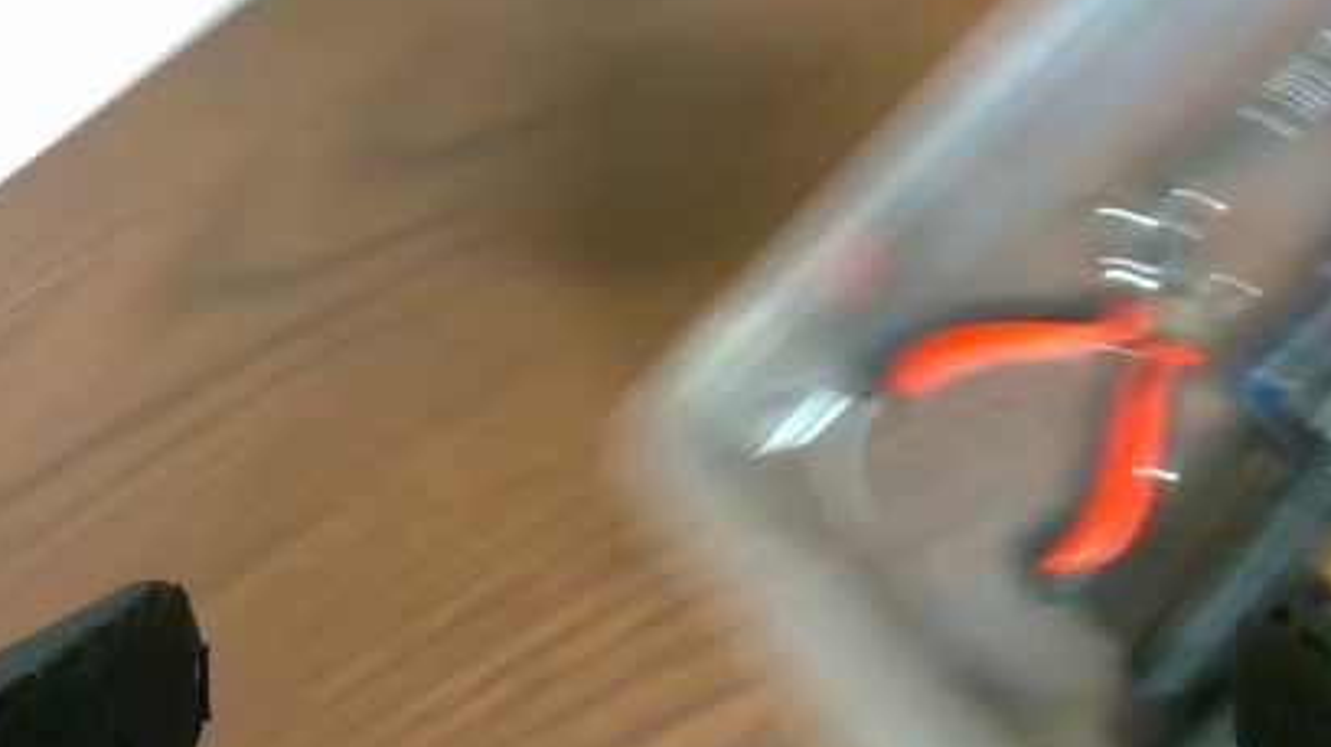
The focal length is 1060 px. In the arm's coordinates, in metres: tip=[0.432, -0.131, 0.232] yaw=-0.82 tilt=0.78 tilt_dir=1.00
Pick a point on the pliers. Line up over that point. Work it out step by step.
Pliers: pixel (1130, 458)
Where the gripper would land: (902, 614)
Offset right in the picture ≈ 0.069 m
Offset up in the picture ≈ 0.045 m
Picture right, in the arm's axes = (cos(yaw), sin(yaw)) = (cos(-0.82), sin(-0.82)) = (0.682, -0.731)
Picture up, in the arm's axes = (-sin(yaw), cos(yaw)) = (0.731, 0.682)
Move = offset right · picture right + offset up · picture up = 0.069 · (0.682, -0.731) + 0.045 · (0.731, 0.682) = (0.080, -0.020) m
New position = tip + move = (0.432, -0.131) + (0.080, -0.020) = (0.512, -0.151) m
Length of the move = √(0.080² + (-0.020)²) = 0.082 m
Lined up to begin with (within 0.02 m)? 0.082 ≥ 0.02, so no
